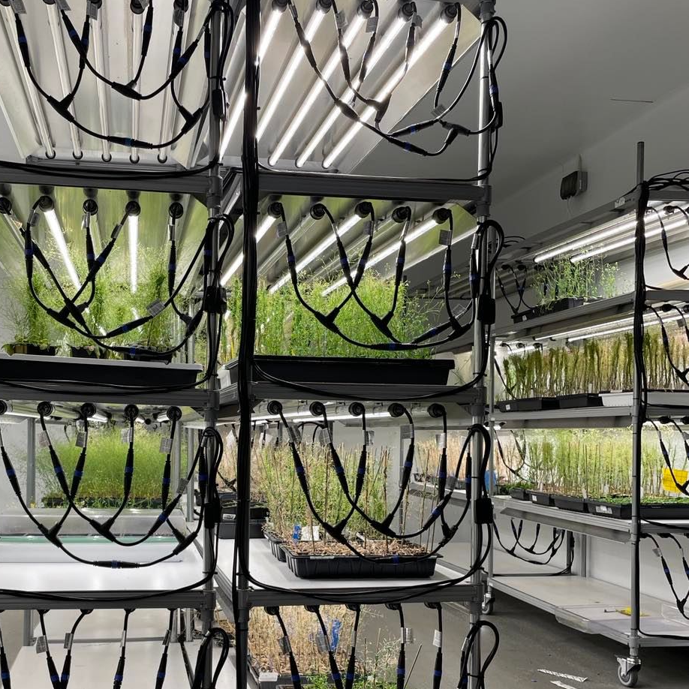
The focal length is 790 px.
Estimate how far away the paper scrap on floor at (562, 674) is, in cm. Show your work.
Edge pixels: (537, 670), (587, 681)
Physical size ≈ 26.0 cm
Apparent size = sqrt((587 - 537)^2 + (681 - 670)^2) = 51 px
Distance = focal length * physical size / apparent size = 790 * 26.0 / 51 = 402.7 cm
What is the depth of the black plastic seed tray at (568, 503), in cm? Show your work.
Edge pixels: (553, 501), (587, 505)
Physical size ≈ 19.9 cm
Apparent size = sqrt((587 - 553)^2 + (505 - 501)^2) = 34 px
Distance = focal length * physical size / apparent size = 790 * 19.9 / 34 = 462.4 cm
